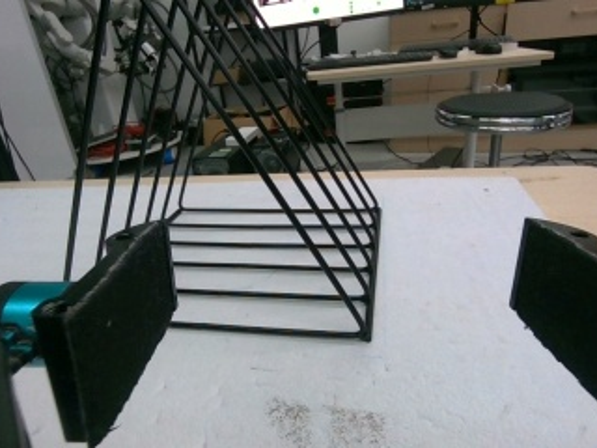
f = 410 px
**Question:** How much greater is the camera distance to the surface at (30,88) than to the rack at (269,232)?
**Answer:** By about 1656 mm.

**Question:** hey which is further back, the surface at (390,224) or the surface at (541,288)
**Answer:** the surface at (390,224)

**Question:** Compute the depth of the surface at (299,366) in camera coordinates.
**Answer:** Somewhere near 201 mm.

**Question:** please estimate depth for the surface at (135,310)
**Answer:** It's 79 mm away.

**Question:** which one is more distant the surface at (478,234) or the surface at (172,70)
**Answer:** The farther one is the surface at (172,70).

**Question:** Distance, the rack at (269,232) to the surface at (30,88)?
**Answer:** That's roughly 2211 mm.

